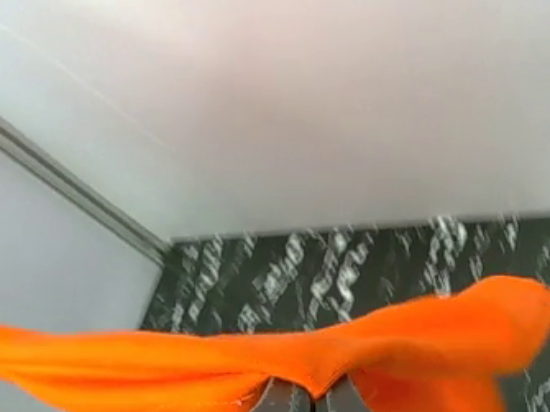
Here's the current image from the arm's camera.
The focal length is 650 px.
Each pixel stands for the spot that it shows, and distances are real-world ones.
If I drew a straight line from pixel (191, 35) to pixel (166, 292), how long would it be? Use a full sentence.
Answer: The vector from pixel (191, 35) to pixel (166, 292) has a length of 0.505 m.
Where along the depth axis is pixel (10, 94), counting from the camera? Use a full sentence.
Answer: Pixel (10, 94) lies at roughly 0.858 m from the camera.
Could you estimate how far pixel (407, 110) is from the camera? Use a full sentence.
Answer: The depth at pixel (407, 110) is 0.668 m.
Is pixel (435, 143) or pixel (343, 270) the nearer one? Use a full sentence.
Answer: Between pixel (435, 143) and pixel (343, 270), the lens is nearest to pixel (435, 143).
Compare pixel (191, 35) with pixel (166, 292): which one is closer to the camera? Use a full sentence.
Answer: From the camera's viewpoint, the closer of pixel (191, 35) and pixel (166, 292) is pixel (191, 35).
What depth does the camera see pixel (294, 51) at? Use a full sentence.
Answer: The depth at pixel (294, 51) is 0.642 m.
Length of the straight line joining pixel (343, 270) and pixel (294, 51)? Use a full sentence.
Answer: Pixel (294, 51) lies at a distance from pixel (343, 270) of about 0.335 m.
